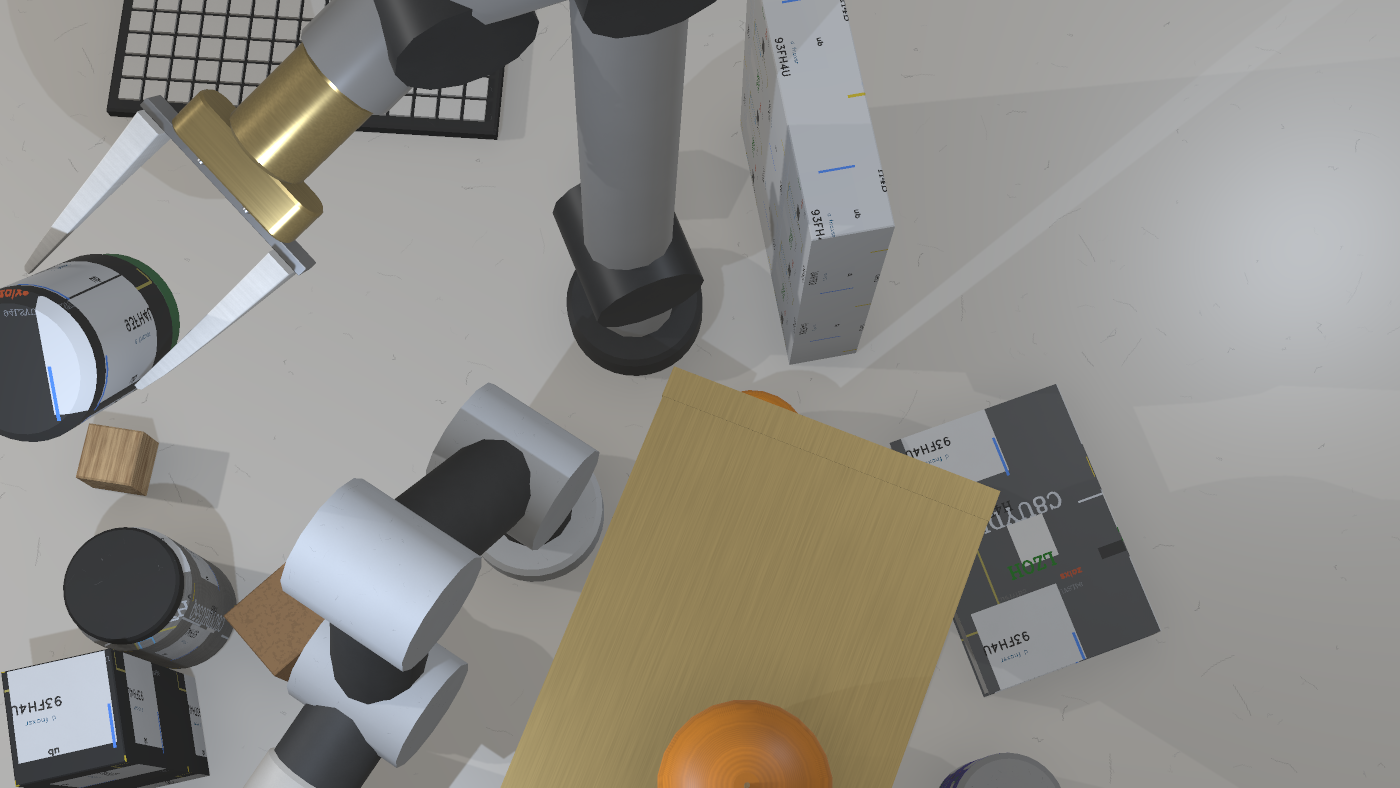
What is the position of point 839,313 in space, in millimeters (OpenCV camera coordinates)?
(96, -55, 1239)

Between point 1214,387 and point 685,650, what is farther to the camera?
point 1214,387

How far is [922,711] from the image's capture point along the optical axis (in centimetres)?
128.6

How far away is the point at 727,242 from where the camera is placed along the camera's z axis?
1.374 metres

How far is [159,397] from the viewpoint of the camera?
1.344 metres

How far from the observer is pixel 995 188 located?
4.542 feet

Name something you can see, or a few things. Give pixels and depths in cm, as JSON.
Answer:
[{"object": "jar", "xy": [79, 341], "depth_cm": 92.5}]

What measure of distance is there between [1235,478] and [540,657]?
1.724 feet

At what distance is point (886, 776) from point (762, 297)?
1.797 feet

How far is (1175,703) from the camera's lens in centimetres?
128.7

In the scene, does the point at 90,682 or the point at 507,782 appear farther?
the point at 90,682

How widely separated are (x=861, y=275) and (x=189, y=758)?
0.561m

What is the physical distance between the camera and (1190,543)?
51.81 inches

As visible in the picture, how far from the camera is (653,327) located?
4.294 ft

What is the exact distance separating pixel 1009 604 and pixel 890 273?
0.876 feet

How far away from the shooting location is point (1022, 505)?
1297mm

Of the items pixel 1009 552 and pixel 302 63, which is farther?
pixel 1009 552

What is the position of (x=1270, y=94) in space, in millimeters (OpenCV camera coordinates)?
(444, -233, 1404)
